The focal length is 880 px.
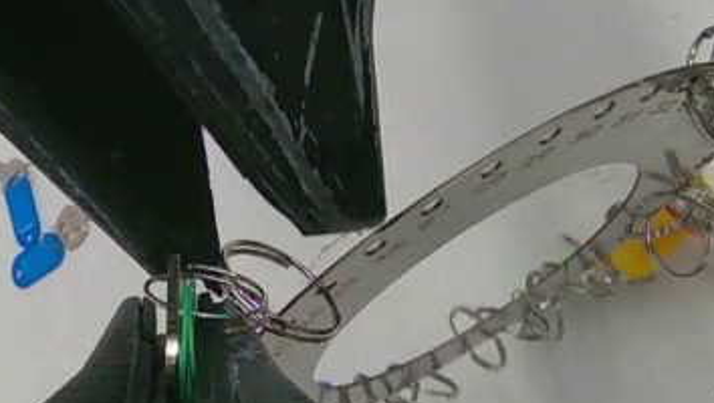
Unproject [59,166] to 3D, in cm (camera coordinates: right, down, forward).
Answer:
(-4.5, -0.5, 12.7)

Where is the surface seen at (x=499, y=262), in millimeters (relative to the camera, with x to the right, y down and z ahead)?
(54, 25, 365)

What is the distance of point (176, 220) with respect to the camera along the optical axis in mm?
137

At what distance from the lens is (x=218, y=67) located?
0.11 meters

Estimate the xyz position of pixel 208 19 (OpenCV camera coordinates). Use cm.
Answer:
(-1.8, -2.2, 10.4)

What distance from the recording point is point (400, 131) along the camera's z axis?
1.288ft

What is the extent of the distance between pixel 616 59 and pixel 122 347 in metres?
0.28

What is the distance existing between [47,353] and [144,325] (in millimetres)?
391

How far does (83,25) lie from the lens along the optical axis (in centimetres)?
13.2

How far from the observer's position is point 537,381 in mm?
351

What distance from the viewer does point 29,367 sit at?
18.95 inches

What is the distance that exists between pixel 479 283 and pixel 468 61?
0.09 metres

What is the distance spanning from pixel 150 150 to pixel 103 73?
1.4 centimetres

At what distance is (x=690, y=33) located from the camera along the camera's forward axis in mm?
338

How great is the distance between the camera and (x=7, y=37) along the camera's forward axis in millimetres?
121

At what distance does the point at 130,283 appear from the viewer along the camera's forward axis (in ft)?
1.49
